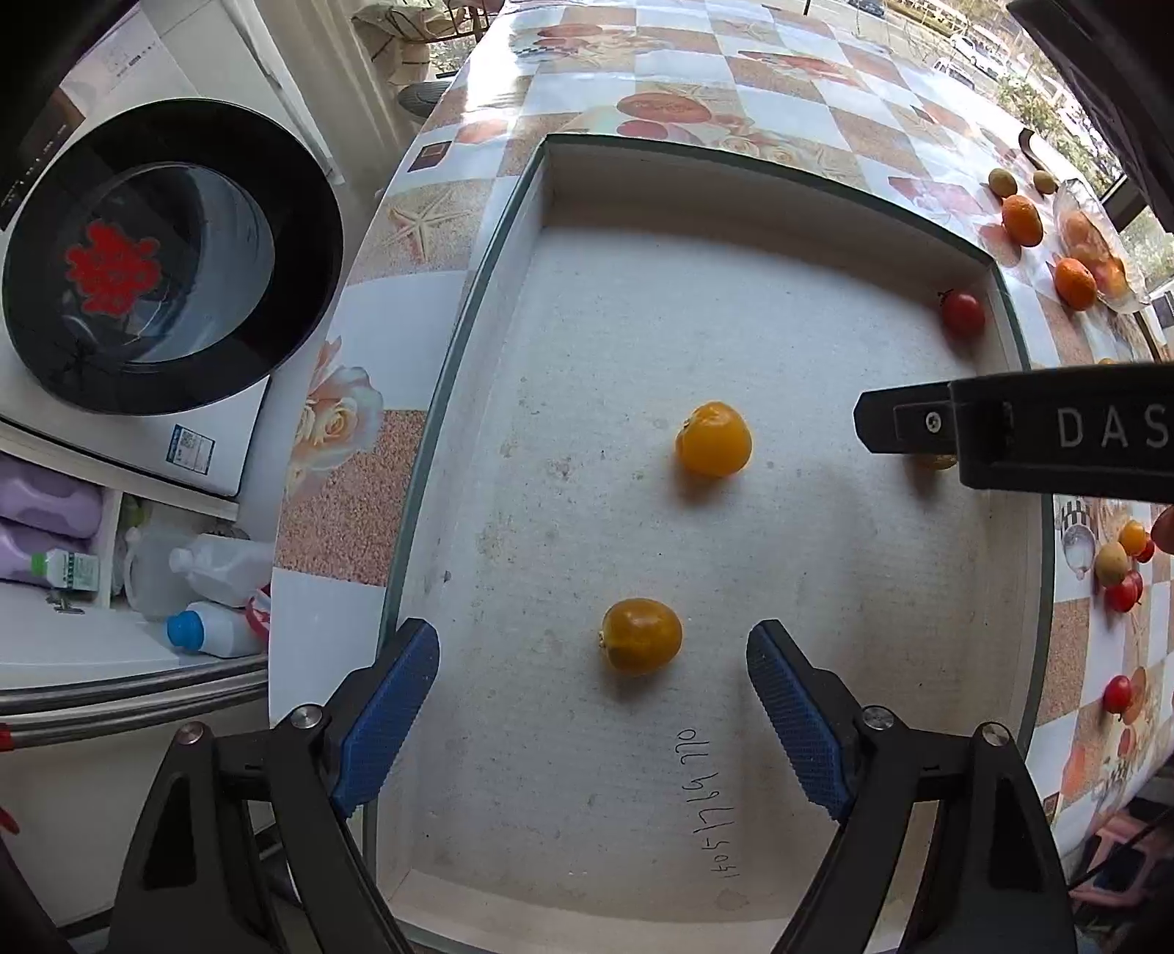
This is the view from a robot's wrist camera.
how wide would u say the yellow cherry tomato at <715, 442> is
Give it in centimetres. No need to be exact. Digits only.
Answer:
2
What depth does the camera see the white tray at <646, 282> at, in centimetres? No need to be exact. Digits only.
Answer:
16
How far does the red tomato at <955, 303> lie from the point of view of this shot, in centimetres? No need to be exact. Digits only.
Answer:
14
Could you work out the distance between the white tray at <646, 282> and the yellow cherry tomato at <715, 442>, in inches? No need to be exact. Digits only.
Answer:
3
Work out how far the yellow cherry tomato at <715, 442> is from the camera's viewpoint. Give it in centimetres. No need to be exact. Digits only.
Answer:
12
